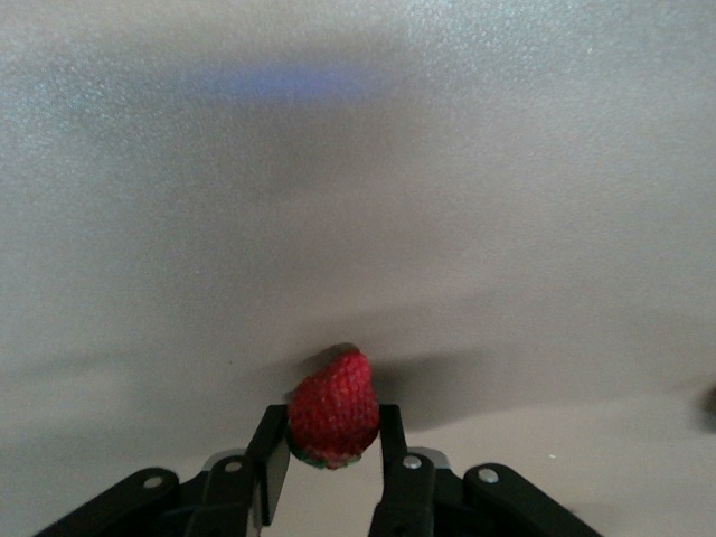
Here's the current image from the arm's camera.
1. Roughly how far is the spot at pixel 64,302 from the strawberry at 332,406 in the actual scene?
roughly 3.7 inches
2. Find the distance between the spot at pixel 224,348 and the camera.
roughly 5.8 inches
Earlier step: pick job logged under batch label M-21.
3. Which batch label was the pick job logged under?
M-21
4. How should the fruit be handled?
Gently, with light grip force to avoid bruising.
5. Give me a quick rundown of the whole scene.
A black two-finger gripper at the bottom of the frame has a red strawberry between its fingertips. Behind it is a plain pale grey surface with soft shadows and a faint bluish patch near the top. A small dark blurry shape is cut off at the right edge.
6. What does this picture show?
A wrist-camera view of a black gripper with a red strawberry between its fingers, against a plain pale surface.
